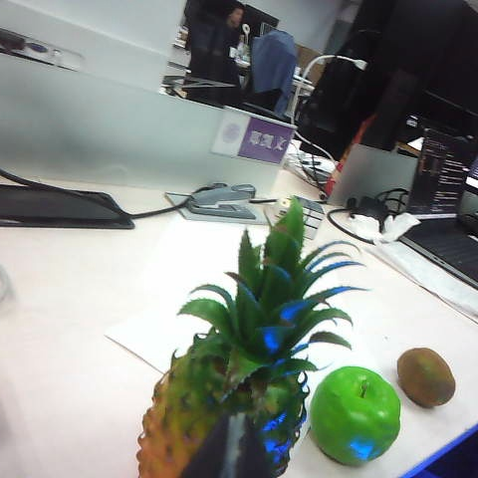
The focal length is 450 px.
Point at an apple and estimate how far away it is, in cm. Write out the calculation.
Location: (354, 413)
Endpoints: (321, 449), (386, 381)
Size in the image = sqrt((386 - 321)^2 + (449 - 381)^2) = 94 px
Real size ≈ 8.3 cm
Distance from the camera = focal length * real size / size in the image = 450 * 8.3 / 94 = 39.7 cm
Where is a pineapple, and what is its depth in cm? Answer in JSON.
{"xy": [240, 379], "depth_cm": 23.2}
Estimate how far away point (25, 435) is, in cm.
31.7
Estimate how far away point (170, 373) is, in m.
0.288
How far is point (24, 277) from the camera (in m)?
0.466
